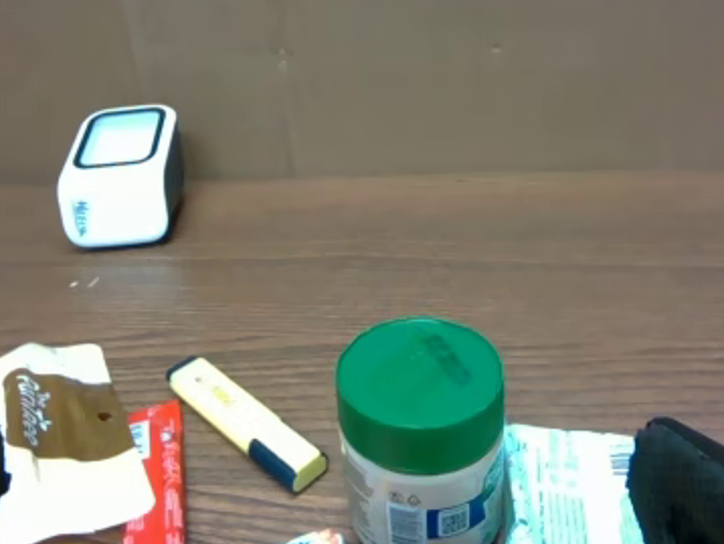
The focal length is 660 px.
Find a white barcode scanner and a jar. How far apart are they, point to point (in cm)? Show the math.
White barcode scanner: at (120, 176), depth ~ 53.2 cm
Jar: at (417, 373), depth ~ 25.1 cm
Gap in the image plane ~ 21.8 cm
Depth gap = 53.2 - 25.1 = 28.1 cm
Total distance = sqrt(gap in the image plane**2 + depth gap**2) = sqrt(21.8**2 + 28.1**2) = 35.6 cm
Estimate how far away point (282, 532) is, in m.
0.290
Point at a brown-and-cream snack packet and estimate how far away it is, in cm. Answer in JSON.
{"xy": [45, 391], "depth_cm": 35.3}
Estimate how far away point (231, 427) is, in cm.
33.8
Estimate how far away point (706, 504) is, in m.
0.076
